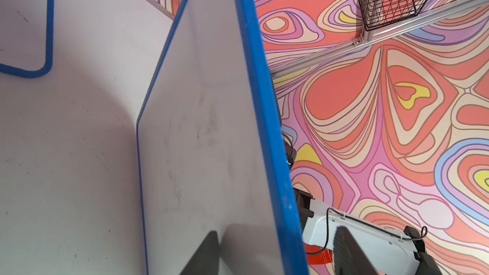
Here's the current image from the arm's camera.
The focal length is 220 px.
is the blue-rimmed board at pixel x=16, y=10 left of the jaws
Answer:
yes
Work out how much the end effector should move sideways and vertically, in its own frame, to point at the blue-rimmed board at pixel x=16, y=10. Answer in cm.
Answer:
25cm to the left, 8cm up.
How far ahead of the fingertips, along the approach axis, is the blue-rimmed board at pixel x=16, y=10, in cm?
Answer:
Approximately 18cm.
